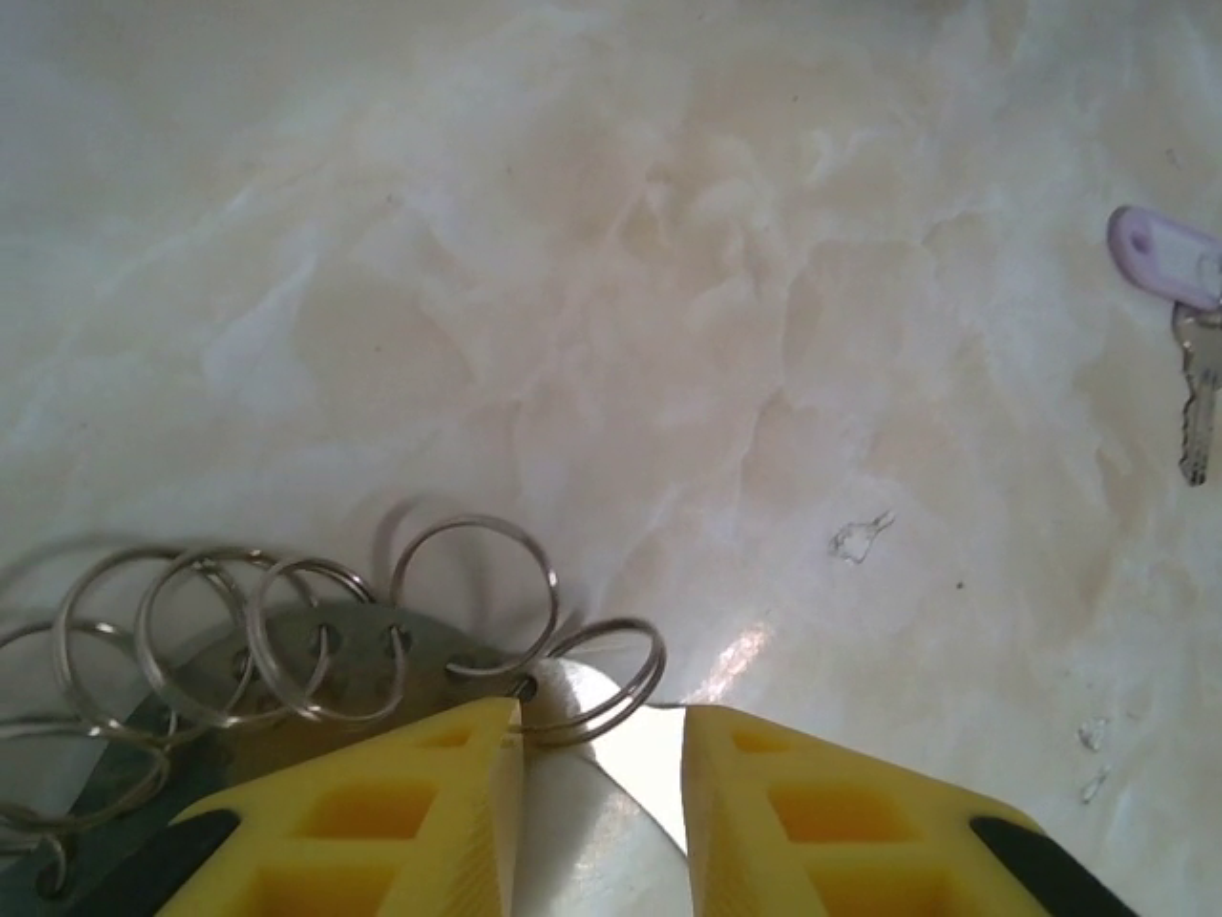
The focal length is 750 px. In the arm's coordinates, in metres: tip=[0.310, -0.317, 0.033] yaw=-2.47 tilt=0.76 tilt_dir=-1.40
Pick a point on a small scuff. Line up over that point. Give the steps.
Small scuff: at (850, 543)
Spot straight below the gripper: (553, 720)
Offset right in the picture ~ 0.057 m
Offset up in the picture ~ 0.028 m
Picture right, in the arm's axes = (cos(yaw), sin(yaw)) = (cos(-2.47), sin(-2.47)) = (-0.783, -0.622)
Picture up, in the arm's axes = (-sin(yaw), cos(yaw)) = (0.622, -0.783)
Move = offset right * picture right + offset up * picture up = 0.057 * (-0.783, -0.622) + 0.028 * (0.622, -0.783) = (-0.027, -0.057) m
Goal = tip + move = (0.310, -0.317) + (-0.027, -0.057) = (0.283, -0.374) m
Length of the move = sqrt((-0.027)**2 + (-0.057)**2) = 0.063 m
Lined up already (within 0.02 m)? 0.063 >= 0.02, so no
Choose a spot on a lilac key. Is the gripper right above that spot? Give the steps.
Lilac key: at (1165, 256)
Spot straight below the gripper: (553, 720)
Offset right in the picture ~ 0.161 m
Offset up in the picture ~ 0.105 m
Picture right, in the arm's axes = (cos(yaw), sin(yaw)) = (cos(-2.47), sin(-2.47)) = (-0.783, -0.622)
Picture up, in the arm's axes = (-sin(yaw), cos(yaw)) = (0.622, -0.783)
Move = offset right * picture right + offset up * picture up = 0.161 * (-0.783, -0.622) + 0.105 * (0.622, -0.783) = (-0.061, -0.182) m
Goal = tip + move = (0.310, -0.317) + (-0.061, -0.182) = (0.249, -0.499) m
Length of the move = sqrt((-0.061)**2 + (-0.182)**2) = 0.192 m
Lined up (within 0.02 m)? 0.192 >= 0.02, so no
